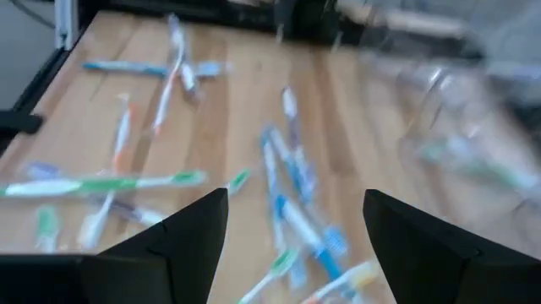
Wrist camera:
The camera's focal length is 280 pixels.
To center on the green-handled toothbrush at 57,187, the arm must translate left.
The gripper's remaining advance to be level with the green-handled toothbrush at 57,187 is 134mm.
